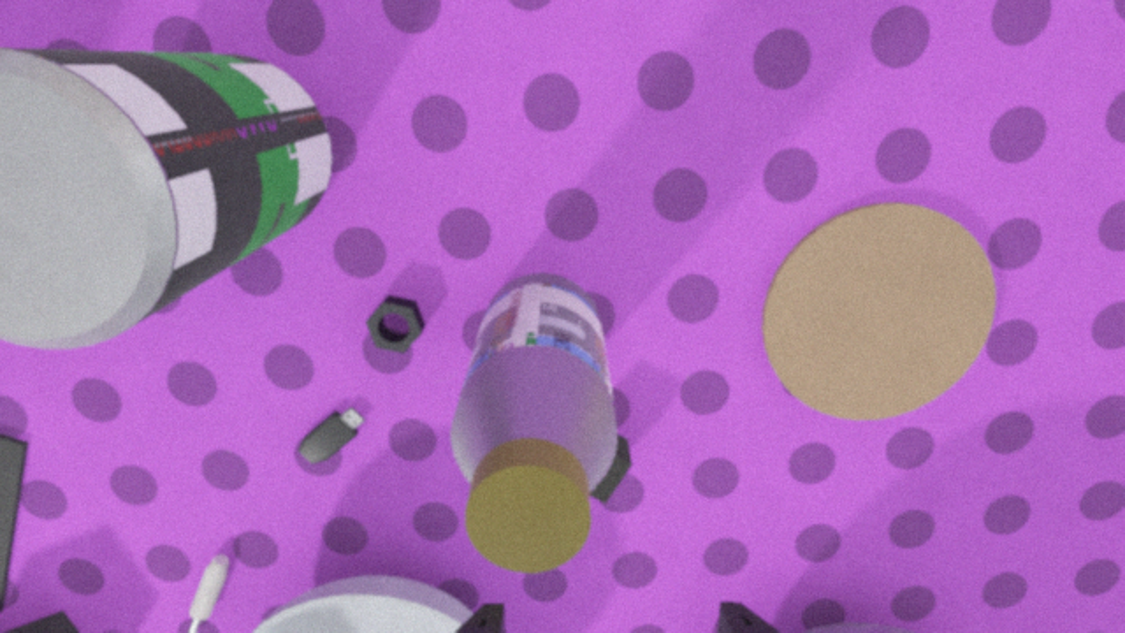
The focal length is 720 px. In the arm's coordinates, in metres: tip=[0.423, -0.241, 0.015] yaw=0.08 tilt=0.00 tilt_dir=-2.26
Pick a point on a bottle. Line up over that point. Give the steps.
Bottle: at (535, 424)
Where the gripper would land: (599, 482)
Offset right in the image: about -0.018 m
Offset up in the image: about 0.028 m
Image right, in the arm's axes = (cos(yaw), sin(yaw)) = (cos(0.08), sin(0.08)) = (0.997, 0.080)
Image up, in the arm's axes = (-sin(yaw), cos(yaw)) = (-0.080, 0.997)
Move = offset right * image right + offset up * image up = -0.018 * (0.997, 0.080) + 0.028 * (-0.080, 0.997) = (-0.020, 0.026) m
Goal = tip + move = (0.423, -0.241) + (-0.020, 0.026) = (0.403, -0.215) m
Length of the move = sqrt((-0.020)^2 + 0.026^2) = 0.033 m
Lined up to begin with (within 0.02 m)? 0.033 >= 0.02, so no
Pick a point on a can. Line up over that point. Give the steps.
Can: at (141, 181)
Where the gripper would land: (599, 482)
Offset right in the image: about -0.099 m
Offset up in the image: about 0.091 m
Image right, in the arm's axes = (cos(yaw), sin(yaw)) = (cos(0.08), sin(0.08)) = (0.997, 0.080)
Image up, in the arm's axes = (-sin(yaw), cos(yaw)) = (-0.080, 0.997)
Move = offset right * image right + offset up * image up = -0.099 * (0.997, 0.080) + 0.091 * (-0.080, 0.997) = (-0.106, 0.083) m
Goal = tip + move = (0.423, -0.241) + (-0.106, 0.083) = (0.317, -0.158) m
Length of the move = sqrt((-0.106)^2 + 0.083^2) = 0.135 m
Lined up to begin with (within 0.02 m)? 0.135 >= 0.02, so no
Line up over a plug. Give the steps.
Plug: at (331, 435)
Where the gripper would land: (599, 482)
Offset right in the image: about -0.108 m
Offset up in the image: about -0.032 m (as if seen from straight overhead; perspective puts the point's pixel above the landing spot)
Image right, in the arm's axes = (cos(yaw), sin(yaw)) = (cos(0.08), sin(0.08)) = (0.997, 0.080)
Image up, in the arm's axes = (-sin(yaw), cos(yaw)) = (-0.080, 0.997)
Move = offset right * image right + offset up * image up = -0.108 * (0.997, 0.080) + (-0.032) * (-0.080, 0.997) = (-0.105, -0.041) m
Goal = tip + move = (0.423, -0.241) + (-0.105, -0.041) = (0.318, -0.282) m
Length of the move = sqrt((-0.105)^2 + (-0.041)^2) = 0.113 m
Lined up to begin with (within 0.02 m)? 0.113 >= 0.02, so no
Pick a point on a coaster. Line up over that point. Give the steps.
Coaster: at (878, 312)
Where the gripper would land: (599, 482)
Offset right in the image: about 0.114 m
Offset up in the image: about 0.020 m
Image right, in the arm's axes = (cos(yaw), sin(yaw)) = (cos(0.08), sin(0.08)) = (0.997, 0.080)
Image up, in the arm's axes = (-sin(yaw), cos(yaw)) = (-0.080, 0.997)
Move = offset right * image right + offset up * image up = 0.114 * (0.997, 0.080) + 0.020 * (-0.080, 0.997) = (0.112, 0.029) m
Goal = tip + move = (0.423, -0.241) + (0.112, 0.029) = (0.535, -0.212) m
Length of the move = sqrt(0.112^2 + 0.029^2) = 0.116 m
Lined up to begin with (within 0.02 m)? 0.116 >= 0.02, so no
